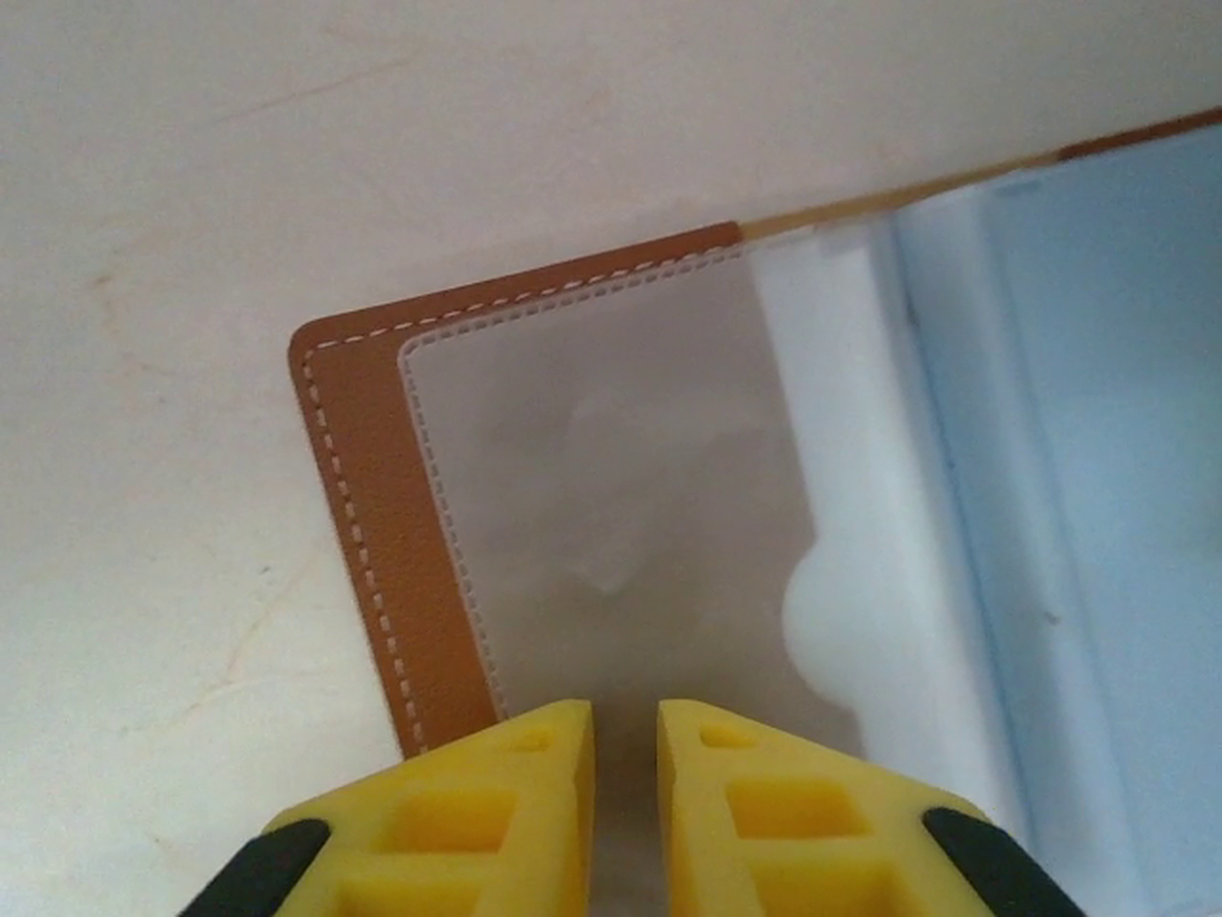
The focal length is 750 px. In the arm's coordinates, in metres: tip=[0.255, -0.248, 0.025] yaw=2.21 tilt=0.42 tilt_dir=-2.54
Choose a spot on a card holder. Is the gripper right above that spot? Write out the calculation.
Card holder: at (375, 543)
Spot straight below the gripper: (623, 710)
Gap right in the image ≈ -0.034 m
Gap up in the image ≈ 0.023 m
Image right, in the arm's axes = (cos(yaw), sin(yaw)) = (cos(2.21), sin(2.21)) = (-0.597, 0.803)
Image up, in the arm's axes = (-sin(yaw), cos(yaw)) = (-0.803, -0.597)
Move = gap right × image right + gap up × image up = -0.034 × (-0.597, 0.803) + 0.023 × (-0.803, -0.597) = (0.002, -0.041) m
Goal = tip + move = (0.255, -0.248) + (0.002, -0.041) = (0.257, -0.289) m
Distance to move = √(0.002² + (-0.041)²) = 0.041 m
Lined up (within 0.02 m)? 0.041 ≥ 0.02, so no
